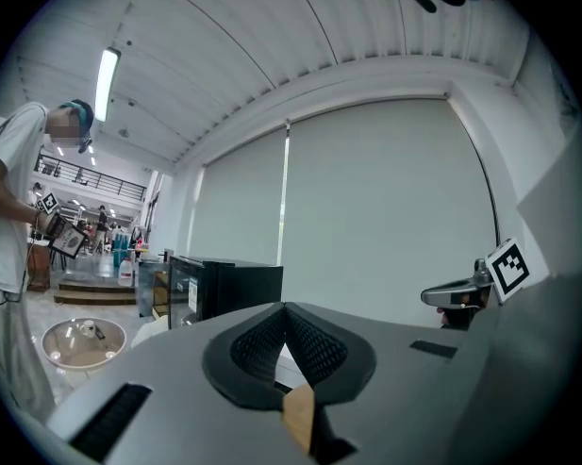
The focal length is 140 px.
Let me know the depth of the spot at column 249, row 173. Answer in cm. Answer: approximately 153.6 cm
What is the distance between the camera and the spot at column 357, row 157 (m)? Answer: approximately 0.992 m
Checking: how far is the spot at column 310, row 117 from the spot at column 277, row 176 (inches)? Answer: approximately 30.1 in
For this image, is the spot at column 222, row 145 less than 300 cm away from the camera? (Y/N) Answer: Y
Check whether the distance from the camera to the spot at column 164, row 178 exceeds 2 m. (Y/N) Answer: Y
